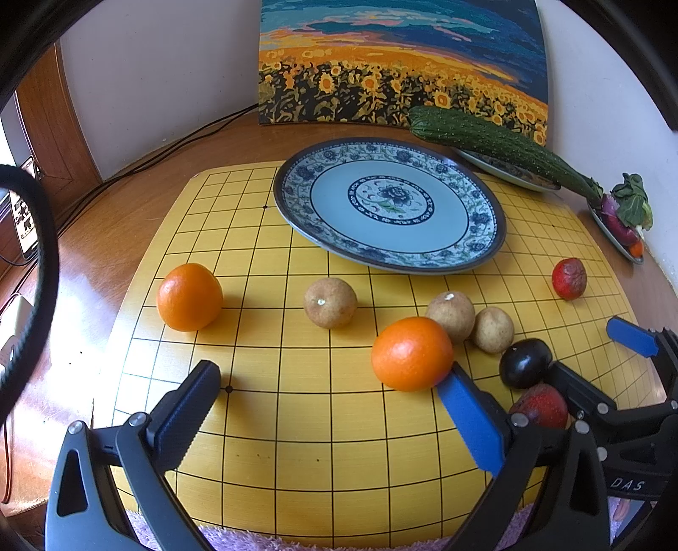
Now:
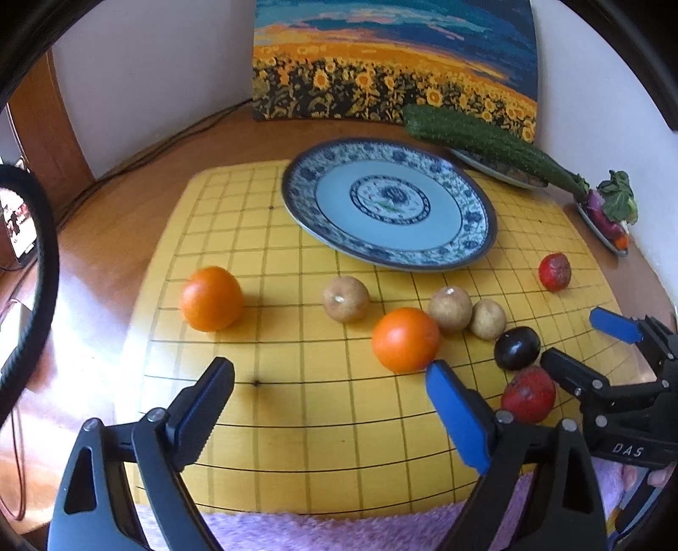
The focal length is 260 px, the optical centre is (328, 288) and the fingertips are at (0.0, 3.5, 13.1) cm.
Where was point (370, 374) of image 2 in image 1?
[353, 387]
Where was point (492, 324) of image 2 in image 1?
[498, 334]
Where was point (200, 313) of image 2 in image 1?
[175, 310]
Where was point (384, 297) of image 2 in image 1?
[376, 302]
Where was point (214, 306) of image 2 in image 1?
[189, 304]
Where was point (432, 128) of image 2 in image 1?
[438, 127]
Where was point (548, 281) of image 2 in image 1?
[562, 288]
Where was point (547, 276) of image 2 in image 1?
[561, 283]
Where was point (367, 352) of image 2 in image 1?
[351, 363]
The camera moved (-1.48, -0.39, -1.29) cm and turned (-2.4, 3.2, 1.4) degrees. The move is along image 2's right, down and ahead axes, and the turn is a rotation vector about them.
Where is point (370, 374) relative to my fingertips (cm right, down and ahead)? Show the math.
Same point in image 1: (353, 387)
Lens distortion: small
With the camera's turn undone = (353, 387) rotated by (2.4, -3.2, -1.4) degrees = (340, 374)
Shift in x = 340 - 370 = -30 px
Pixels from centre = 340 - 328 = 12 px
Depth = (focal length * move right - pixels from centre * move ahead) / shift = (260 * (-1.48) - 12 * (-1.29)) / (-30) = (-384.8 - (-15.48)) / (-30) = -369.32 / (-30) = 12.3 cm
Right of the camera: about 2.1 cm
Down from the camera: about 4.3 cm
Offset = (right, down, depth) - fingertips = (2.1, 4.3, 12.3) - (0.0, 3.5, 13.1) = (2.1, 0.8, -0.8) cm
Between the fingers? maybe
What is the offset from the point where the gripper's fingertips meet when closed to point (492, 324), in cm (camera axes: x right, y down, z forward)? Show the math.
Same point in image 1: (498, 334)
Lens distortion: too large to triangulate
Estimated depth: about 12.0 cm
Right of the camera: about 9.0 cm
Down from the camera: about 1.9 cm
Offset = (right, down, depth) - fingertips = (9.0, 1.9, 12.0) - (0.0, 3.5, 13.1) = (9.0, -1.6, -1.1) cm
Between the fingers? no
